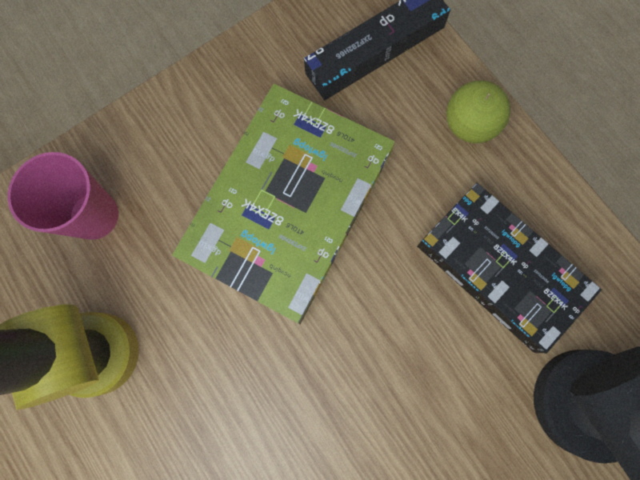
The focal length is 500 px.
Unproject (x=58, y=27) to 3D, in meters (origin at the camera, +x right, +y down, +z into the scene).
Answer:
(-0.901, -0.732, 1.720)

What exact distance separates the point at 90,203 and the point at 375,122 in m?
0.349

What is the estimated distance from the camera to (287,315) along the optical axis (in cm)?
55.4

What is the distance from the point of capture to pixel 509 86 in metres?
1.630

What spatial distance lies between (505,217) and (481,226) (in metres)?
0.030

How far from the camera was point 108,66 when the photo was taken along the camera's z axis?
1.684 m

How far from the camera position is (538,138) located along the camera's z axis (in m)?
0.623

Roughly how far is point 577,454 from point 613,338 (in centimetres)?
14.1

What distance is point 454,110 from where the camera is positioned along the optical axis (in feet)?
1.904

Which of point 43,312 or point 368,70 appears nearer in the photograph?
point 43,312

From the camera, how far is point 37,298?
59.9 centimetres

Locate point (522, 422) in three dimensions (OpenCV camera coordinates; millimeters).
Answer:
(226, 203, 556)

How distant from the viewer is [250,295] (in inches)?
22.03

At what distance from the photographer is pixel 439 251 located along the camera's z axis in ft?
1.835

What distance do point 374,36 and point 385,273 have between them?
0.292 m

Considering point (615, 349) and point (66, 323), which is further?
point (615, 349)

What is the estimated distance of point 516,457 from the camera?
548 mm

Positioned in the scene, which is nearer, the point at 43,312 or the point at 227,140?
the point at 43,312

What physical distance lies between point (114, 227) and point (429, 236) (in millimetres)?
380

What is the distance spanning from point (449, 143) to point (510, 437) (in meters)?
0.350

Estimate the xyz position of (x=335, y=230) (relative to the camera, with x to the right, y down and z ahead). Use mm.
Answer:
(18, -11, 572)
